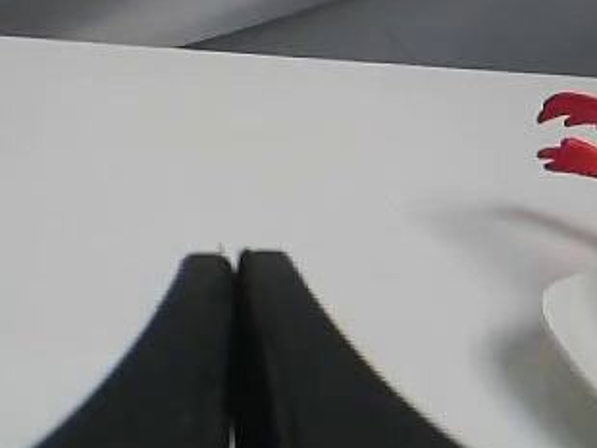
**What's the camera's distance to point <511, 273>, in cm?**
46.9 centimetres

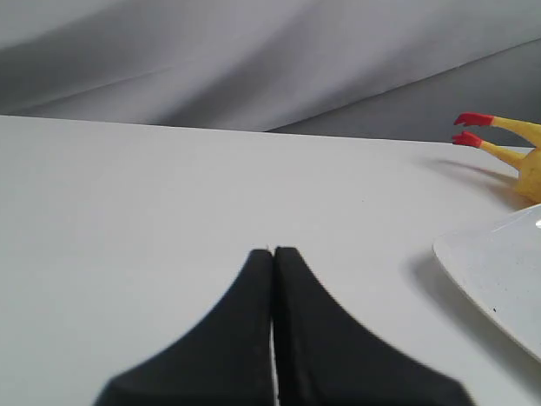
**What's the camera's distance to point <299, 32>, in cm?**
75.8 centimetres

